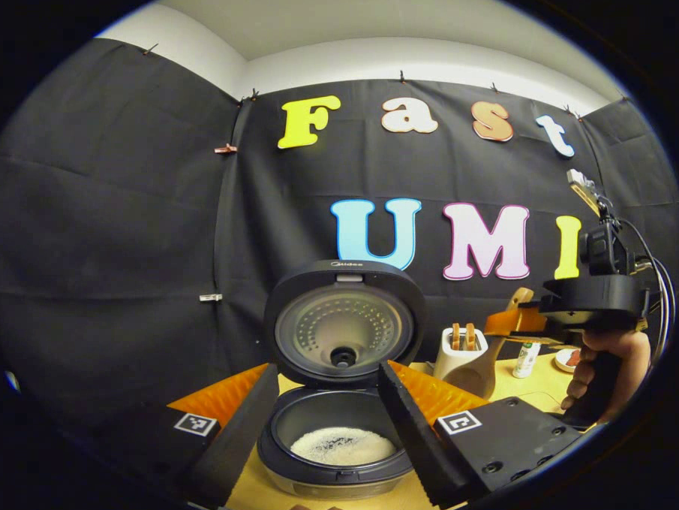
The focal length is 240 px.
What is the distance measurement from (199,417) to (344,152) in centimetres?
99.3

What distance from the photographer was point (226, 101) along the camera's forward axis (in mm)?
883

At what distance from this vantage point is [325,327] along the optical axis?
1.154 feet

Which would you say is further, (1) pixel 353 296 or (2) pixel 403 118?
(2) pixel 403 118

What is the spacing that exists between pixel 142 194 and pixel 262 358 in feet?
2.821

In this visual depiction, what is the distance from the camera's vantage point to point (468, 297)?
0.769 meters

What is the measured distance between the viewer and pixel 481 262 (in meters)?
0.763

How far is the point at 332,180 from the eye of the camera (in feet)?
2.928

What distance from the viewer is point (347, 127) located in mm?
888

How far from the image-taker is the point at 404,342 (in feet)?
1.148

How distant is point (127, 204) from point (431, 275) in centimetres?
106.4

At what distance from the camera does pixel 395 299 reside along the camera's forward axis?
0.313m

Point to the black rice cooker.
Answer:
(342, 461)

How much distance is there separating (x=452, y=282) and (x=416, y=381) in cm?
76.7

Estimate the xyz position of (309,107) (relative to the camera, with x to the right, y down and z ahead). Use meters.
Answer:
(-0.131, -0.795, 0.929)

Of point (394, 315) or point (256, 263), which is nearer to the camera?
point (394, 315)

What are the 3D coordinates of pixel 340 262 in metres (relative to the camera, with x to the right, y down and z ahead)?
(0.001, 0.011, 0.310)

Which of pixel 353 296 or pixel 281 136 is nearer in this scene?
pixel 353 296
